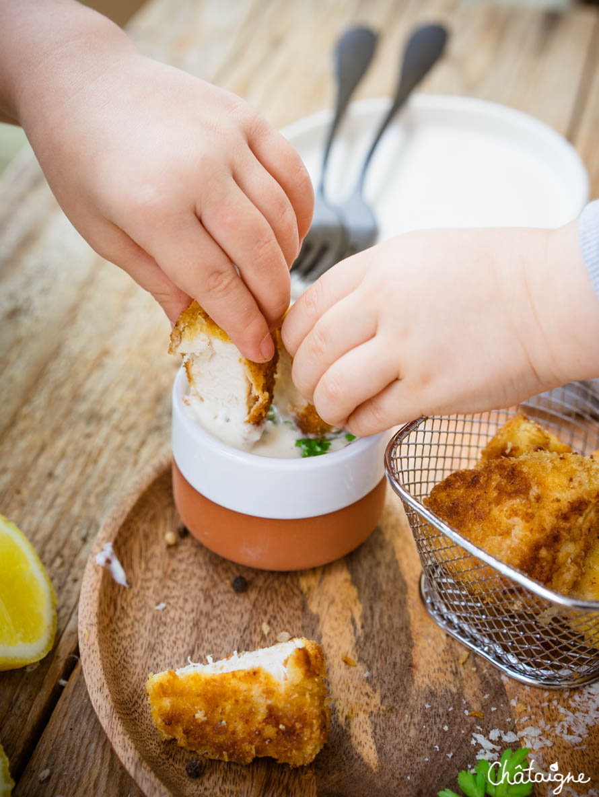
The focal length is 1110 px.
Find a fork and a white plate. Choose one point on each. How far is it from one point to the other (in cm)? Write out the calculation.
Fork: at (325, 213), depth: about 63.3 cm
White plate: at (449, 165), depth: about 68.5 cm
Difference in the image plane: about 8.7 cm
Depth difference = 68.5 - 63.3 = 5.2 cm
Straight-line distance = sqrt(difference in the image plane^2 + depth difference^2) = sqrt(8.7^2 + 5.2^2) = 10.1 cm
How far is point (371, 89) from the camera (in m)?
0.76
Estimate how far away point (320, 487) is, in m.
0.47
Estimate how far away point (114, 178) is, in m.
0.43
